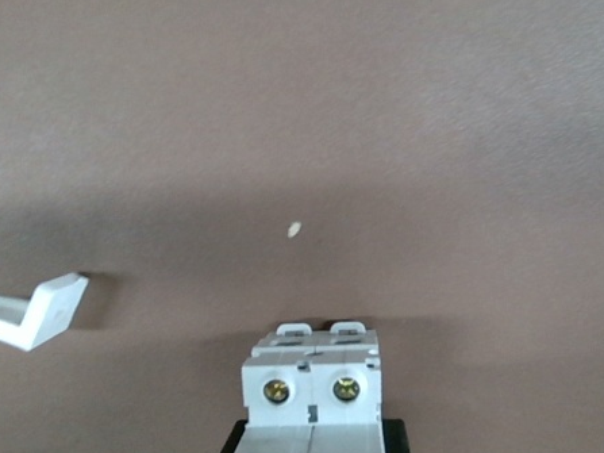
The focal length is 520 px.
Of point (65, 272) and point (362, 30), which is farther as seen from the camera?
point (65, 272)

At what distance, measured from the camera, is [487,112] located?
0.523 ft

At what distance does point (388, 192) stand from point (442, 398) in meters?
0.07

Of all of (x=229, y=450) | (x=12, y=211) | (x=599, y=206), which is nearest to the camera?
(x=229, y=450)

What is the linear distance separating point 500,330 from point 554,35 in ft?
0.31

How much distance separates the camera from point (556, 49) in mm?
155

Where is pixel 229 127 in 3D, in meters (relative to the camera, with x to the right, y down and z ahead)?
(-0.023, -0.031, 0.170)

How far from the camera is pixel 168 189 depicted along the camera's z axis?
0.17 meters

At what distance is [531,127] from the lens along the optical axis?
0.16 metres

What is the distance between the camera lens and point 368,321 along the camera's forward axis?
6.78 inches

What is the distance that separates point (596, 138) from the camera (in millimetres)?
156

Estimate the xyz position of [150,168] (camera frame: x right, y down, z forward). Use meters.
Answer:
(-0.048, -0.018, 0.174)

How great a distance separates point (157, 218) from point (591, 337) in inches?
5.87

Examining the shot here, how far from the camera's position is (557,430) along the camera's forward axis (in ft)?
0.56

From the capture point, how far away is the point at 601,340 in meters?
0.16

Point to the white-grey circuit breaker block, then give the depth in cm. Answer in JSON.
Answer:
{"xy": [312, 417], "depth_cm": 13.3}

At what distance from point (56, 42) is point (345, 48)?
9.0 centimetres

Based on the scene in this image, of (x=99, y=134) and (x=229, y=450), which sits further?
(x=99, y=134)
